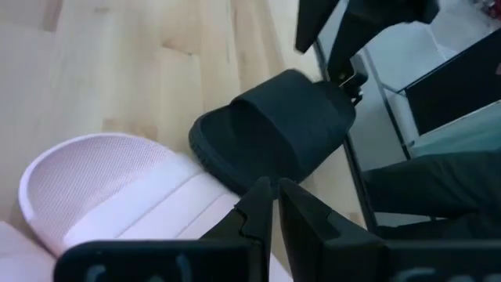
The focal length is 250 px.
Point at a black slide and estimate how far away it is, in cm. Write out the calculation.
Position in the image: (268, 136)
Edge pixels: (252, 89), (301, 180)
Span in the image = √((301 - 252)² + (180 - 89)²) = 103 px
Actual span ≈ 8.6 cm
Depth = focal length × actual span / span in the image = 250 × 8.6 / 103 = 20.9 cm
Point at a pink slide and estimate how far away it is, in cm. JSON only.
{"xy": [110, 188], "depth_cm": 16.7}
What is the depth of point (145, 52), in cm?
25.6
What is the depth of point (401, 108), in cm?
224.1
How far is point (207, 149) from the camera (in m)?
0.185
